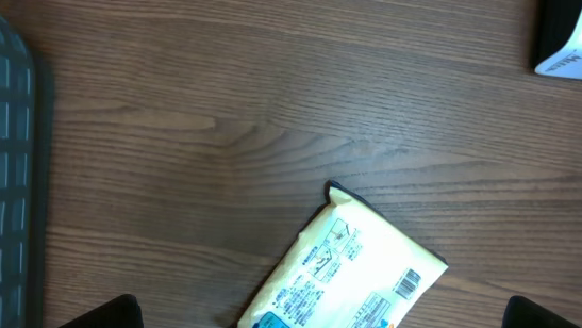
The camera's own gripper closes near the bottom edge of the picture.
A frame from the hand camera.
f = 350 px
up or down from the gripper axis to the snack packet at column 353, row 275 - down
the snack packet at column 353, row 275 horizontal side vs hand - right
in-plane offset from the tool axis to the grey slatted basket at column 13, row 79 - 22.5 cm to the left, then 3.6 cm up
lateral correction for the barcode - 8.2 cm to the right
